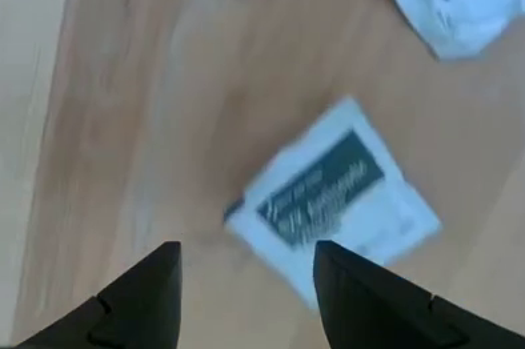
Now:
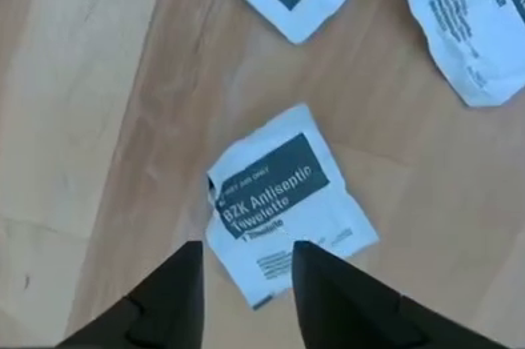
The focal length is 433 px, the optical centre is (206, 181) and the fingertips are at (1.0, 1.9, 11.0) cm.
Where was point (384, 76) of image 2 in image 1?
[344, 25]
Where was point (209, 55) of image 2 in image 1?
[142, 11]
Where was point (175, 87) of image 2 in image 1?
[105, 52]
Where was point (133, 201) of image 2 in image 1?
[71, 180]
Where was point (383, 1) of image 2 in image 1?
out of view
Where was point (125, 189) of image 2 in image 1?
[61, 168]
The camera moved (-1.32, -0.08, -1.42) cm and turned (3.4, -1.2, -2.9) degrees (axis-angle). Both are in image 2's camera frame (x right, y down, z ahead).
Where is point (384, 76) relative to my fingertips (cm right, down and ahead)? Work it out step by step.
In image 1: (344, 25)
Lens distortion: small
Corrected for the turn = (344, 25) rotated by (-3.4, 1.2, 2.9) degrees = (358, 60)
Disparity in x = 358 - 384 = -26 px
Pixels from centre = 358 - 206 = 152 px
Depth = (focal length * move right - pixels from centre * move ahead) / disparity = (433 * (-1.32) - 152 * (-1.42)) / (-26) = (-571.56 - (-215.84)) / (-26) = -355.72 / (-26) = 13.7 cm
Right of the camera = (x - centre x) * depth / focal length = (384 - 206) * 13.7 / 433 = 5.6 cm
Down from the camera = (y - centre y) * depth / focal length = (76 - 181) * 13.7 / 433 = -3.3 cm
From the fingertips = (right, down, depth) - fingertips = (5.6, -3.3, 13.7) - (1.0, 1.9, 11.0) = (4.6, -5.2, 2.7) cm
Would closing now pinch that exact spot? no
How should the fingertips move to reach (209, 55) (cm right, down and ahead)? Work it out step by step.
In image 1: (142, 11)
Lens distortion: small
Corrected for the turn = (142, 11) rotated by (-3.4, 1.2, 2.9) degrees = (160, 38)
Disparity in x = 160 - 209 = -49 px
Pixels from centre = 160 - 206 = -46 px
Depth = (focal length * move right - pixels from centre * move ahead) / disparity = (433 * (-1.32) - (-46) * (-1.42)) / (-49) = (-571.56 - 65.32) / (-49) = -636.88 / (-49) = 13.0 cm
Right of the camera = (x - centre x) * depth / focal length = (209 - 206) * 13.0 / 433 = 0.1 cm
Down from the camera = (y - centre y) * depth / focal length = (55 - 181) * 13.0 / 433 = -3.8 cm
From the fingertips = (right, down, depth) - fingertips = (0.1, -3.8, 13.0) - (1.0, 1.9, 11.0) = (-0.9, -5.7, 2.0) cm
Would closing now pinch that exact spot? no
